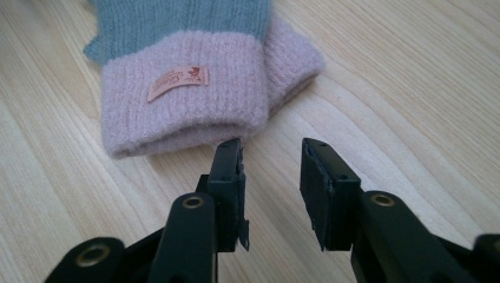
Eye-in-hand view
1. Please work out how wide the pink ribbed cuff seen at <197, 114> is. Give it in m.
0.080 m.
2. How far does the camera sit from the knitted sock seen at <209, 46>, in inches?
5.1 in.
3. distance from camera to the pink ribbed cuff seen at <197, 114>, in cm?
11.1 cm.
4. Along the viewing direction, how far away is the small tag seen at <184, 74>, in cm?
11.8 cm.
